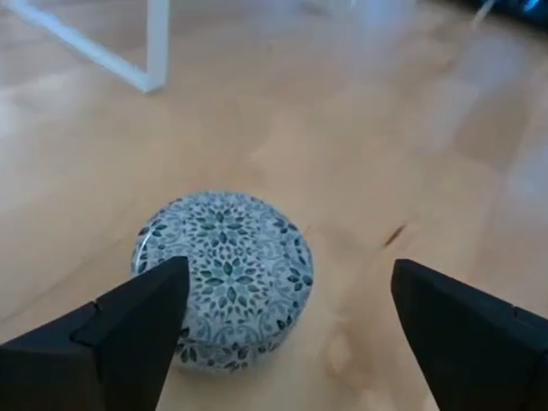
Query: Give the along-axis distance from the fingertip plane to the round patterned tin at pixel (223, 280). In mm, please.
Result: 5 mm.
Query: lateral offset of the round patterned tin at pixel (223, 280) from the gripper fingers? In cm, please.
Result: Left 2.0 cm.
